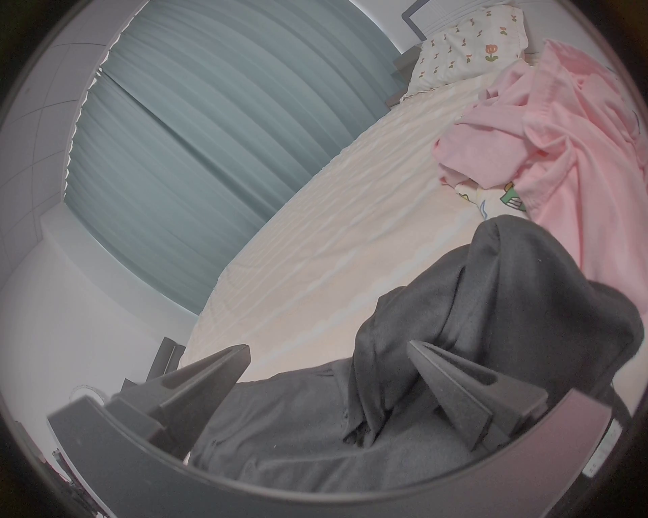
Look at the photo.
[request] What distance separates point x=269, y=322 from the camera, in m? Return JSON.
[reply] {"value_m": 0.289}
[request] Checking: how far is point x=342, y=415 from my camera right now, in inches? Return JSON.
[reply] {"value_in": 4.0}
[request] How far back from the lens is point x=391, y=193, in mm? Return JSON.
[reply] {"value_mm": 267}
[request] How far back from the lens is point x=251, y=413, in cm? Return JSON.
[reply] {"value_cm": 16.7}
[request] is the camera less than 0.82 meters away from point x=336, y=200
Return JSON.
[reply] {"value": true}
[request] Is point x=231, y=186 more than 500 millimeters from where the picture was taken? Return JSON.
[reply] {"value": true}
